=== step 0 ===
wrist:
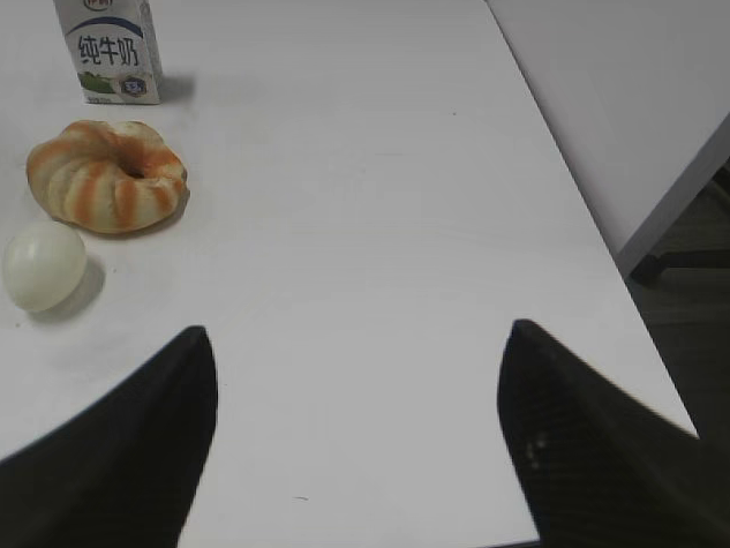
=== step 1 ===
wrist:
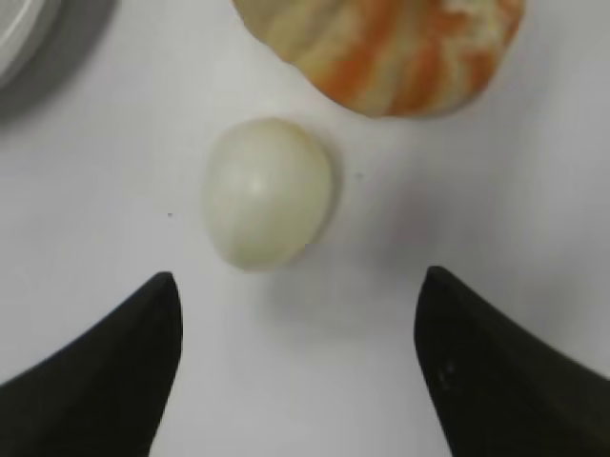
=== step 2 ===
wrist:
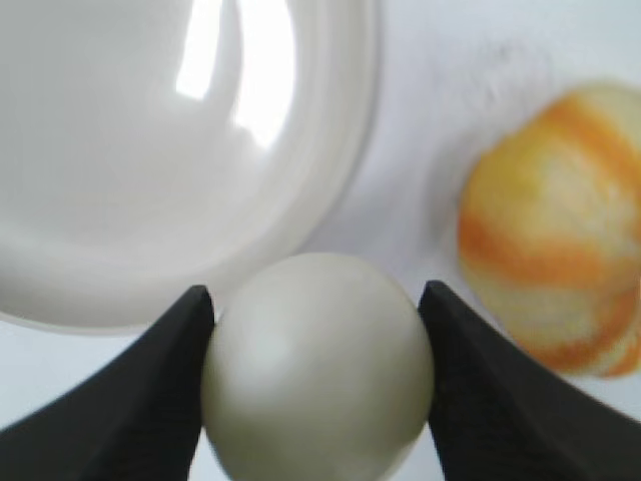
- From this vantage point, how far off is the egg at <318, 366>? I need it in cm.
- approx. 9.0 centimeters
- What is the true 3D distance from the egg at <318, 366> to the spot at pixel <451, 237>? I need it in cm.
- approx. 12.9 centimeters
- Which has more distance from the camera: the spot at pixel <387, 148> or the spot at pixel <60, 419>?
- the spot at pixel <387, 148>
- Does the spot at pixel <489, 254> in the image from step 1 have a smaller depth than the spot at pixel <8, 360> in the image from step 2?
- yes
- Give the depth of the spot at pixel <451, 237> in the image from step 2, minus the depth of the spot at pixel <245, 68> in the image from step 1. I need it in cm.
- 3.0 centimeters
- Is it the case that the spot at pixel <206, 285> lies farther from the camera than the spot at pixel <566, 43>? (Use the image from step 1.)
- yes
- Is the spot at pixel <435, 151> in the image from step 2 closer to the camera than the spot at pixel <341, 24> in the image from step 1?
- no
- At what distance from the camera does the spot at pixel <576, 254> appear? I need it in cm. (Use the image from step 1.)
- approx. 19.0 centimeters
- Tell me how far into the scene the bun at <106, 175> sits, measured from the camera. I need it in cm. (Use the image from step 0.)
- approx. 40.7 centimeters
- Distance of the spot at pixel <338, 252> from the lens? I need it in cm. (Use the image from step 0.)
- approx. 43.7 centimeters
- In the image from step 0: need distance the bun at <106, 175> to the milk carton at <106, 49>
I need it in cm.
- approx. 14.7 centimeters
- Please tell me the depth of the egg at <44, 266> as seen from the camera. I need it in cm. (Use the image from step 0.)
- approx. 35.1 centimeters
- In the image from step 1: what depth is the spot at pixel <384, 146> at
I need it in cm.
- approx. 18.0 centimeters
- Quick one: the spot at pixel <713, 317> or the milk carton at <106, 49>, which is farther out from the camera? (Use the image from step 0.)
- the spot at pixel <713, 317>
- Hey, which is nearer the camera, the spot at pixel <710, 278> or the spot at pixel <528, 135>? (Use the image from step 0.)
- the spot at pixel <528, 135>
